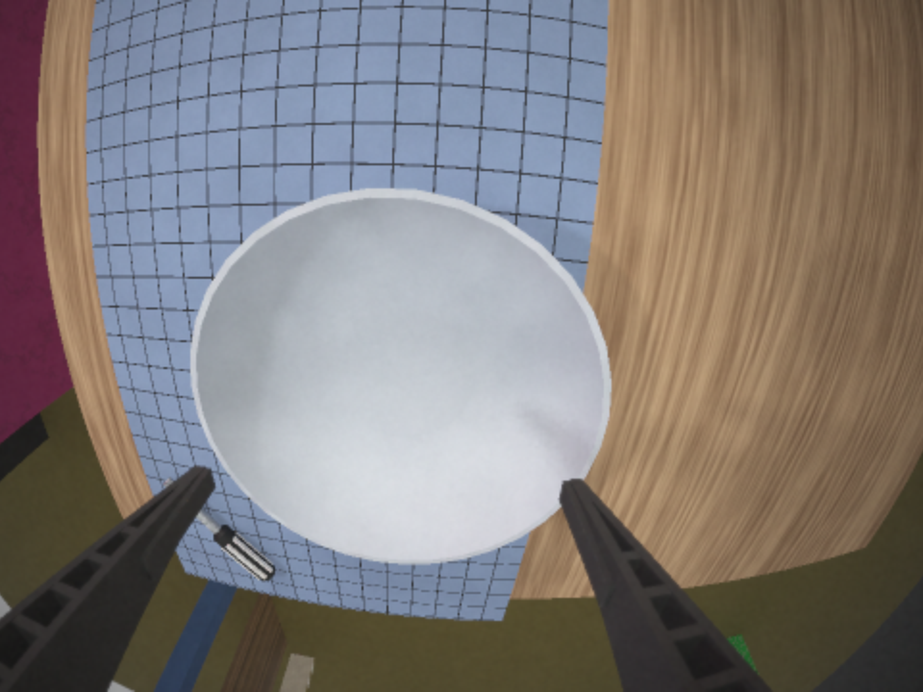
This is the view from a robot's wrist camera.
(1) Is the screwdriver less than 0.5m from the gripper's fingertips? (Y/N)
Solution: Y
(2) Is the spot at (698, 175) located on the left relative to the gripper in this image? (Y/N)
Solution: N
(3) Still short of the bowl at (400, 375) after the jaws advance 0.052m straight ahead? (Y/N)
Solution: Y
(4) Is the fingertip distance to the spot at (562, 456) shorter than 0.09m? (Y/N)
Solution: N
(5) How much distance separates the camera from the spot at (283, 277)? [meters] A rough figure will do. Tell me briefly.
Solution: It's about 0.17m away.
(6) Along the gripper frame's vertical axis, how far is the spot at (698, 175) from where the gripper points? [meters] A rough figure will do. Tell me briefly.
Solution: Shift 0.08m up to line up.
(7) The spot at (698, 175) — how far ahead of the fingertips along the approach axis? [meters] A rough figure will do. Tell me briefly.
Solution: About 0.10m, forward only.
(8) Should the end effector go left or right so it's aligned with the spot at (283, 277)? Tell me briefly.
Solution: Left, judging by the image.
